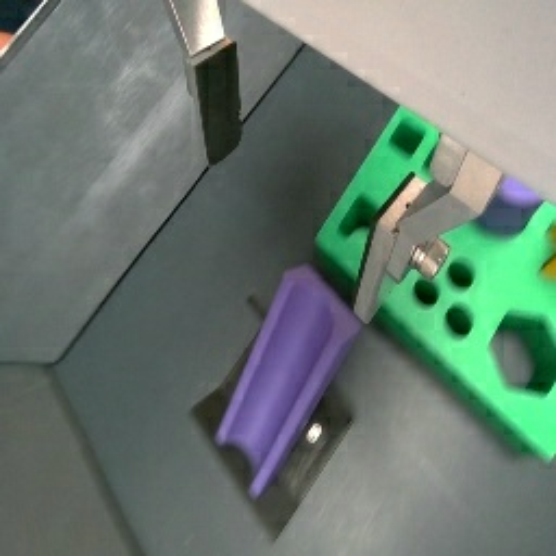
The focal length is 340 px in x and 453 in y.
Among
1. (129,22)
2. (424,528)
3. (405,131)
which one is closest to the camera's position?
(424,528)

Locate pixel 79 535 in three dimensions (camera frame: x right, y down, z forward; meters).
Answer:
(-0.192, 0.193, 0.335)

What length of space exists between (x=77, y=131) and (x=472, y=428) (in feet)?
1.563

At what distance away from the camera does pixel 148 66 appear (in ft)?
1.308

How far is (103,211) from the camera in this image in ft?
1.339

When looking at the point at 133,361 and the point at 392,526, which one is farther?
the point at 133,361

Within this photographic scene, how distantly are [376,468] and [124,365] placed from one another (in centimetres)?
29.3

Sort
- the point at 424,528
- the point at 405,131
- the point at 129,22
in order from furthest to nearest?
the point at 129,22 > the point at 405,131 > the point at 424,528

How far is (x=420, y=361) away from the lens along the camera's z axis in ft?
1.085

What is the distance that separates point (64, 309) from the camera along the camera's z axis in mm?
411

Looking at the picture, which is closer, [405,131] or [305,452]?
[305,452]

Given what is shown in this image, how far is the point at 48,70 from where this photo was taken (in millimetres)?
371

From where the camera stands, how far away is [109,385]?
40.2 cm

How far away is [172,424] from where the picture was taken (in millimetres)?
373

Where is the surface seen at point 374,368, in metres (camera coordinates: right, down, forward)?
(0.104, 0.068, 0.341)

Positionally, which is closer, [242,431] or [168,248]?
[242,431]

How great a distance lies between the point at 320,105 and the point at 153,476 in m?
0.383

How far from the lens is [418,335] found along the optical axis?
0.962ft

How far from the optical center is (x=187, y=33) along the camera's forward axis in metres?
0.124

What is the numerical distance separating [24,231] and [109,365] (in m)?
0.151

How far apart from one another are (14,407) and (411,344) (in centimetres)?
43.6

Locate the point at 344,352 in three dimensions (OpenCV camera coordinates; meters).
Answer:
(0.057, 0.044, 0.264)

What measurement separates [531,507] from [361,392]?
0.503 feet
